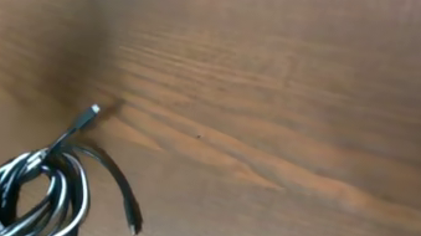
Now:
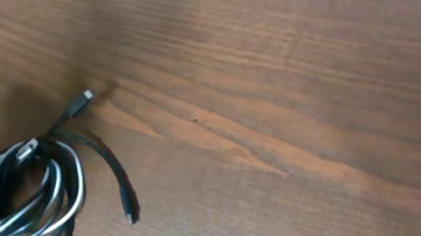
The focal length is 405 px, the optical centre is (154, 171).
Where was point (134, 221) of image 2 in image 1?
[137, 232]
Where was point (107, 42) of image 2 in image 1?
[114, 60]
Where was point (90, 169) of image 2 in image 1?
[94, 181]
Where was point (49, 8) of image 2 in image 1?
[58, 25]
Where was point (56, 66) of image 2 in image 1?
[64, 81]
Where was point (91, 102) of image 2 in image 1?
[98, 116]
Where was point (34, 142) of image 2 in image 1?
[42, 153]
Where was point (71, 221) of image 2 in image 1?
[75, 231]
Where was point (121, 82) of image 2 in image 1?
[127, 98]
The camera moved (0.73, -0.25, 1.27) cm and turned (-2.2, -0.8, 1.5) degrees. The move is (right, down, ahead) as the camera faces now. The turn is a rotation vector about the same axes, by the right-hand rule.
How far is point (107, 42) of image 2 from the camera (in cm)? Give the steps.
Match in image 1: (114, 60)
Lens distortion: small
With the camera's turn undone = (114, 60) rotated by (2.2, 0.8, -1.5) degrees = (116, 44)
Parallax in x = 116 − 107 = 9 px, too small to triangulate
Depth by eye ≈ 38.1 cm
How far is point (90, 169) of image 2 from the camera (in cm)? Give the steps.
Match in image 1: (94, 181)
Lens distortion: small
With the camera's turn undone = (94, 181) rotated by (2.2, 0.8, -1.5) degrees = (100, 167)
Parallax in x = 100 − 90 = 10 px
Pixels from centre = 100 − 154 = -54 px
Depth = (focal length × move right − pixels from centre × move ahead) ÷ parallax = (405 × 0.73 − (-54) × 1.27) ÷ 10 = (295.65 − (-68.58)) ÷ 10 = 364.23 ÷ 10 = 36.4 cm
